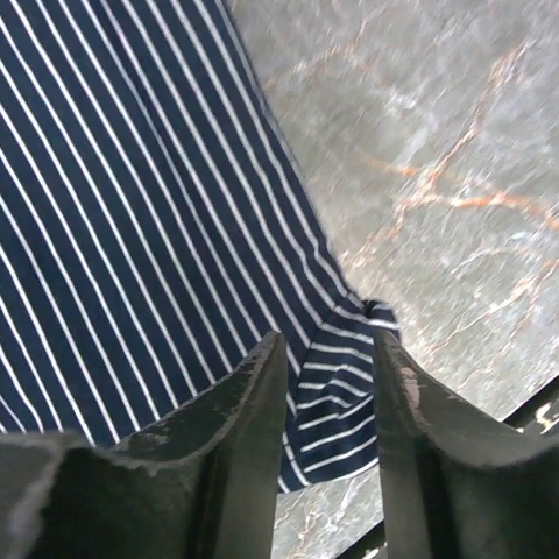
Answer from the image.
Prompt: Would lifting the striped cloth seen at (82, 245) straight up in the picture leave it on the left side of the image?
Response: yes

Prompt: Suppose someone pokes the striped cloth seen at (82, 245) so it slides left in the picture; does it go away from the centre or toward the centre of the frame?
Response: away from the centre

